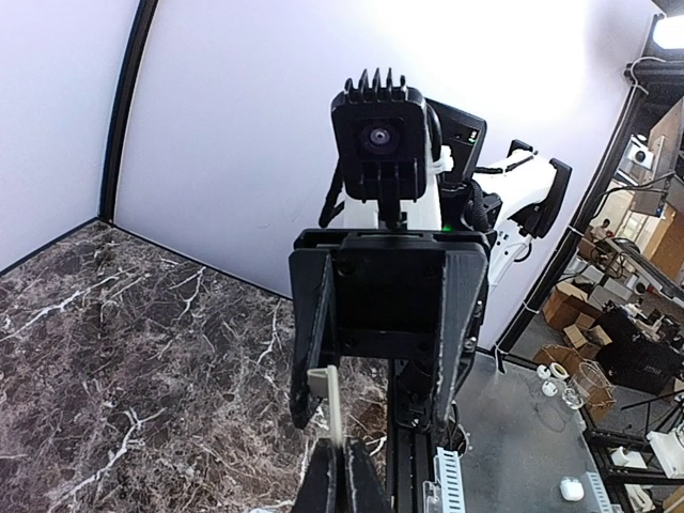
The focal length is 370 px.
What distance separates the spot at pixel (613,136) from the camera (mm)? 575mm.
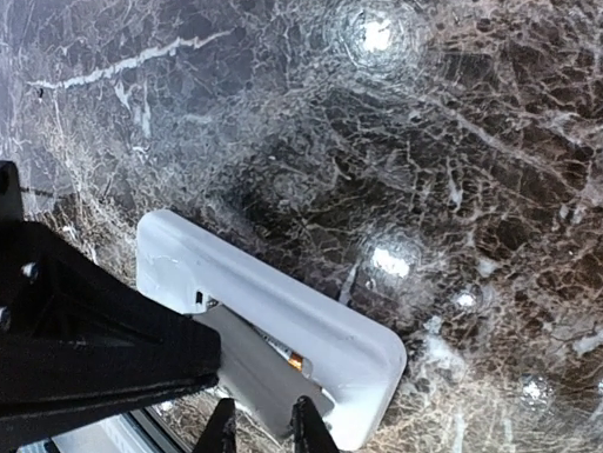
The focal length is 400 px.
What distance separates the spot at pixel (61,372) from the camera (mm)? 83mm.
